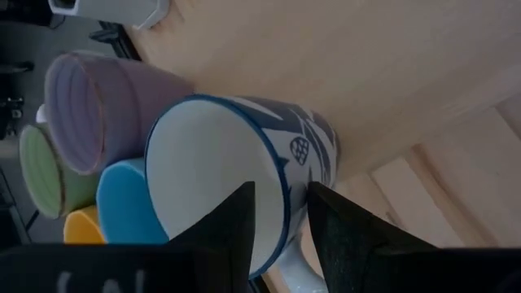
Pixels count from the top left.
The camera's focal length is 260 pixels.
- range to the purple ridged mug near (109, 94) from gripper tips: 134 millimetres
- the blue mug near (129, 223) left-right relation to gripper: left
- wrist image vertical delta from the tool axis to the blue mug near (129, 223): 68 millimetres down
- forward fingertip travel left to the blue mug near (129, 223): 74 millimetres
